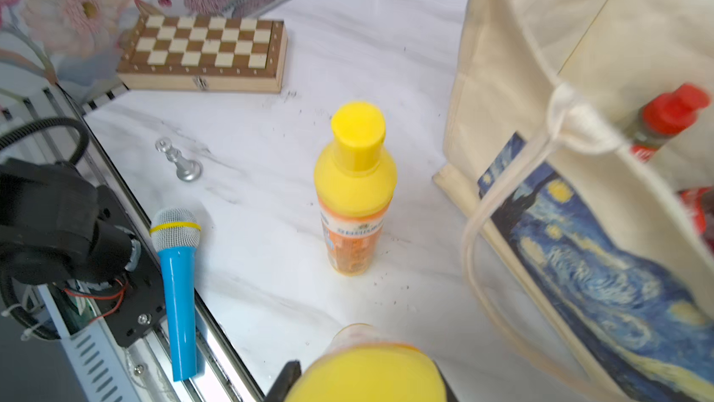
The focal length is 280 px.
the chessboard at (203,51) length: 10 inches
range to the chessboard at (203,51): 18 inches
